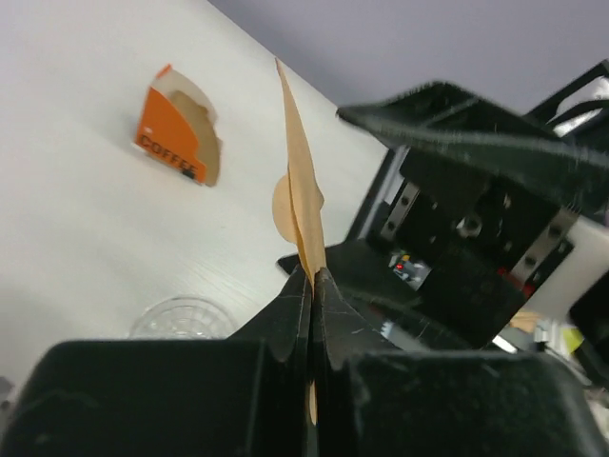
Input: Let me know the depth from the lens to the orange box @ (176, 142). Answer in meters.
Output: The camera is 0.569 meters from the orange box @ (176, 142).
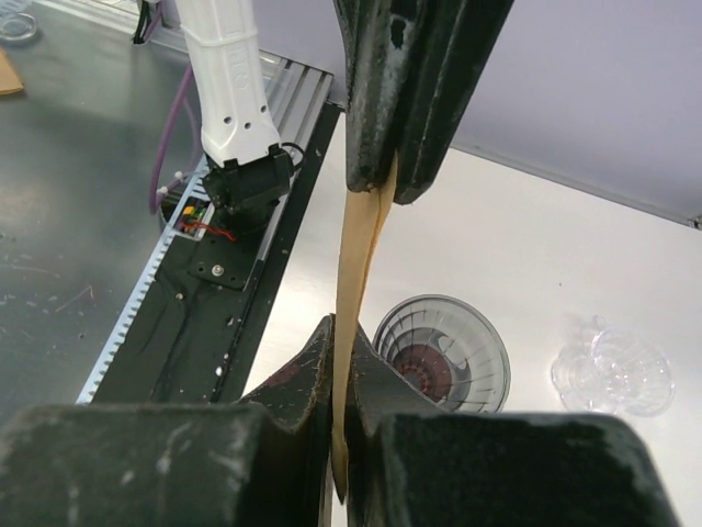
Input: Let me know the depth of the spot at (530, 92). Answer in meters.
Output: The camera is 0.659 meters from the spot at (530, 92).
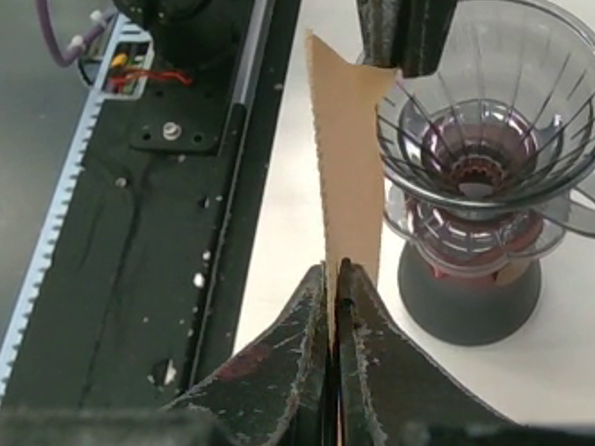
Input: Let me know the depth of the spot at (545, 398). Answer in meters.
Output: The camera is 0.412 meters from the spot at (545, 398).
